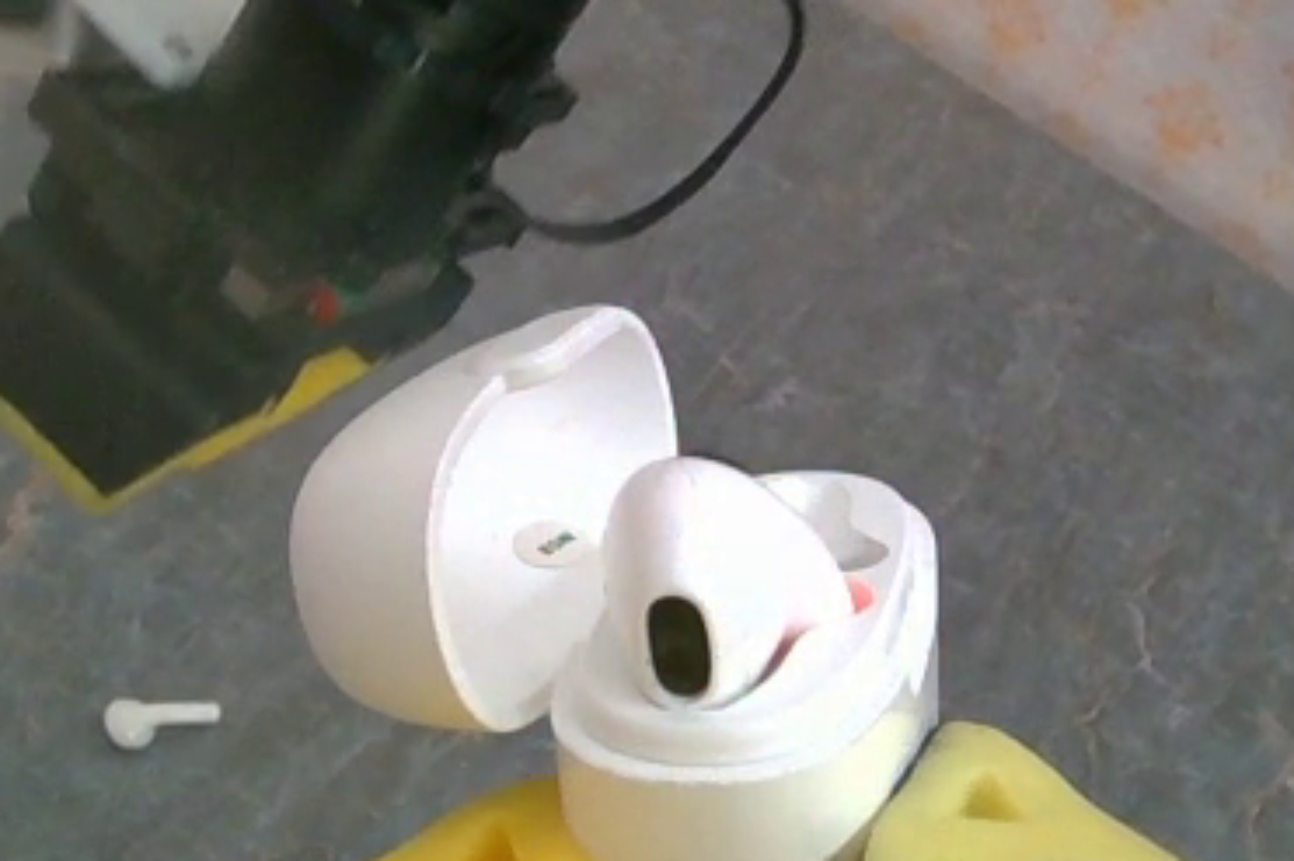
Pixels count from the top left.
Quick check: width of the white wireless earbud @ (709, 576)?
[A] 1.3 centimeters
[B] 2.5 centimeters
A
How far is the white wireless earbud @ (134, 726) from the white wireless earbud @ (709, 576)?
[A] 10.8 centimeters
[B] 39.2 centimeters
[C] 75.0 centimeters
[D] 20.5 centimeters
B
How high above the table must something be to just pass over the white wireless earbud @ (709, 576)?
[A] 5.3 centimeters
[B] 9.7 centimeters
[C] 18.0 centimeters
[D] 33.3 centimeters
D
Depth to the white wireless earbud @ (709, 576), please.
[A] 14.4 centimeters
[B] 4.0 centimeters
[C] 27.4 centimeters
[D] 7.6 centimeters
D
